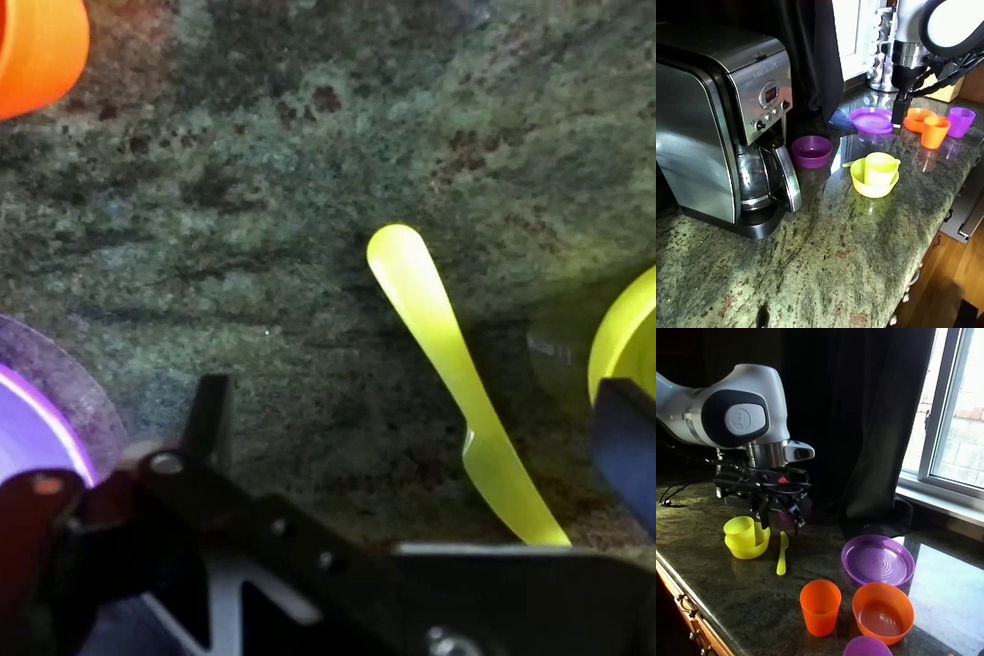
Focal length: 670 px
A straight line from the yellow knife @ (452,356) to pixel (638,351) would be 3 inches long.
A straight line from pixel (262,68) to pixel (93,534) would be 8 inches long.
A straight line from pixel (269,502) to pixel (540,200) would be 8 inches long.
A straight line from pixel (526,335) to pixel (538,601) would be 8 inches long.
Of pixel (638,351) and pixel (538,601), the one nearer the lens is pixel (538,601).
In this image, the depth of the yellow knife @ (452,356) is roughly 11 inches.
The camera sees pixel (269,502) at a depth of 4 inches.
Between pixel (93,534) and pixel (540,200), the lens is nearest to pixel (93,534).
